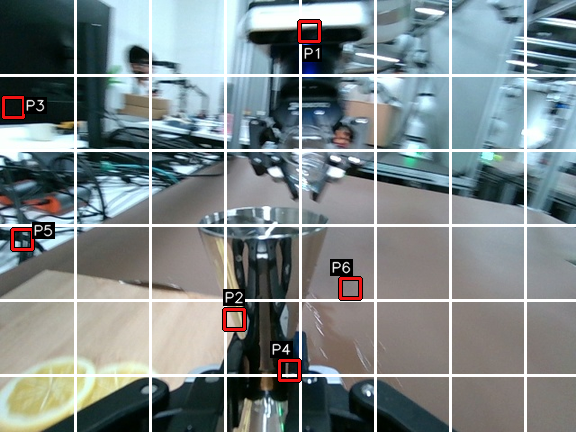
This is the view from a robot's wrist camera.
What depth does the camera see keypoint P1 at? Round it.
approximately 0.31 metres
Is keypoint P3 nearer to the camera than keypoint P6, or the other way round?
keypoint P6
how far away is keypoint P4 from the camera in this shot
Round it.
approximately 0.13 metres
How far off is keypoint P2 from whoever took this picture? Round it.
approximately 0.12 metres
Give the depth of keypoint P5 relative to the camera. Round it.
approximately 0.47 metres
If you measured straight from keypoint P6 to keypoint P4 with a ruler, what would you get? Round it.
approximately 0.39 metres
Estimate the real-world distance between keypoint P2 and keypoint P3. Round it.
approximately 0.84 metres
